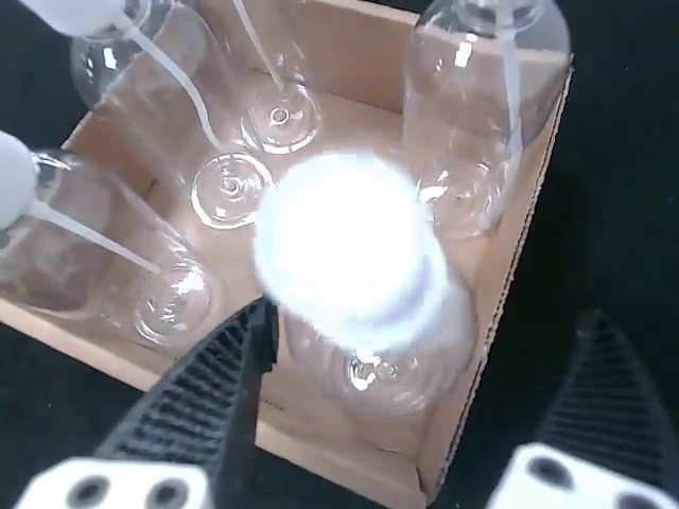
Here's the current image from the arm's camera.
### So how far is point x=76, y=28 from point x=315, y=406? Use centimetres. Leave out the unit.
14.1

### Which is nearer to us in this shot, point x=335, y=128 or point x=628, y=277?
point x=628, y=277

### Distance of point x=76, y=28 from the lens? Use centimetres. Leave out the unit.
11.5

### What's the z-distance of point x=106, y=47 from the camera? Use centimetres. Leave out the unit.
12.8

